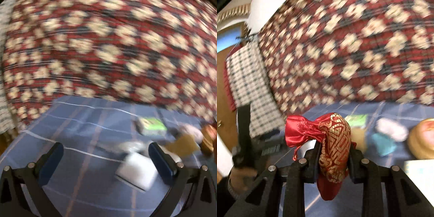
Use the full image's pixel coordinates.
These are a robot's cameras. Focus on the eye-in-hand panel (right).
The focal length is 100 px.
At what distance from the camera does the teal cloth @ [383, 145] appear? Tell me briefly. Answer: Looks like 18.1 centimeters.
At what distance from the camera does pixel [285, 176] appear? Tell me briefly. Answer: Looks like 6.3 centimeters.
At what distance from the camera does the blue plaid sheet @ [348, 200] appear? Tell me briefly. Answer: Looks like 11.5 centimeters.
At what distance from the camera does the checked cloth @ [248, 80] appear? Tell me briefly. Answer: Looks like 71.9 centimeters.
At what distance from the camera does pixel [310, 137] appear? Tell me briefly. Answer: Looks like 10.6 centimeters.
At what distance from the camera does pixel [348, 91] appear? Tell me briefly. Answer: Looks like 43.4 centimeters.
